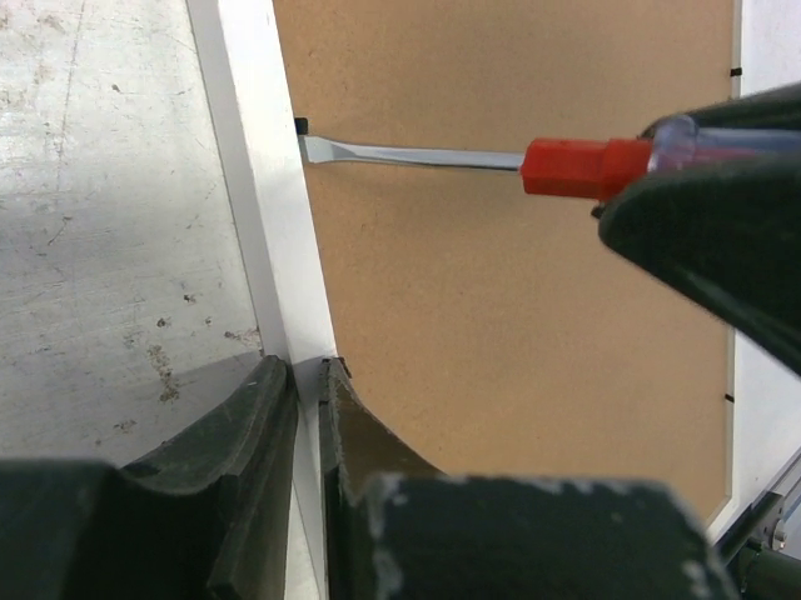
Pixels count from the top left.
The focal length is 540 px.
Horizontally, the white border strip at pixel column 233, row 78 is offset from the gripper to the left.
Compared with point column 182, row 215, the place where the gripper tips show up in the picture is lower.
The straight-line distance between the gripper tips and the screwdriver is 8.2 cm.
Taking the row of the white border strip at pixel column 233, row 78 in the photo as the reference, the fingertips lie below it.
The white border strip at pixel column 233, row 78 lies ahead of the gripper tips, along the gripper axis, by 4.3 cm.
